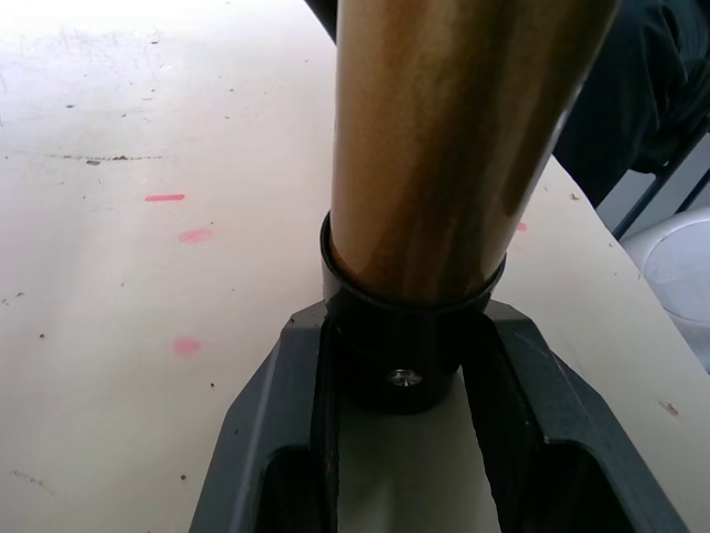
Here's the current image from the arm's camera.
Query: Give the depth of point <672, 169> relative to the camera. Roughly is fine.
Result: The depth is 71 centimeters.
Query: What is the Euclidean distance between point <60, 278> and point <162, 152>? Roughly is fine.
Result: About 6 centimeters apart.
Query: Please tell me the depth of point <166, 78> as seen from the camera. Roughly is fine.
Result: Its depth is about 18 centimeters.
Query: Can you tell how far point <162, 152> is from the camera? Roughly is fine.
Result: It's about 14 centimeters away.
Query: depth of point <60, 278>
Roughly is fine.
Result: That's 11 centimeters.
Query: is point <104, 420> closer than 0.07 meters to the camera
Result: No.
